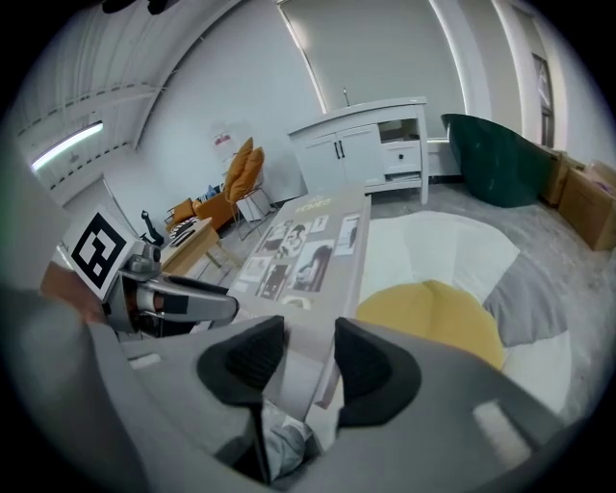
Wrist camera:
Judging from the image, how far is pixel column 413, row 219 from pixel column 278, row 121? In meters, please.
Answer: That's roughly 1.60 meters.
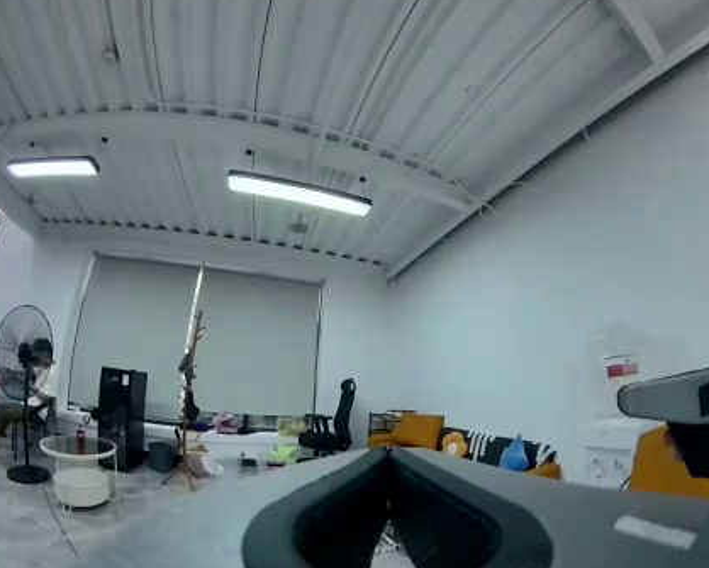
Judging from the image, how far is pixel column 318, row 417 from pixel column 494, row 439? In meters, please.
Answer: That's roughly 1.88 meters.
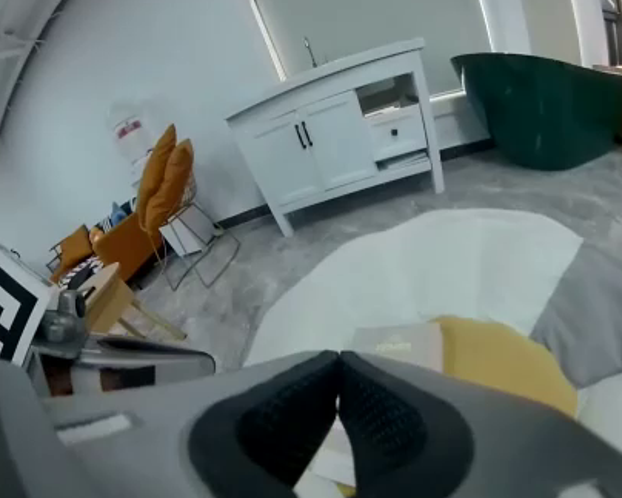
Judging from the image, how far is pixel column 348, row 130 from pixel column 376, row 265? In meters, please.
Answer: That's roughly 0.74 meters.
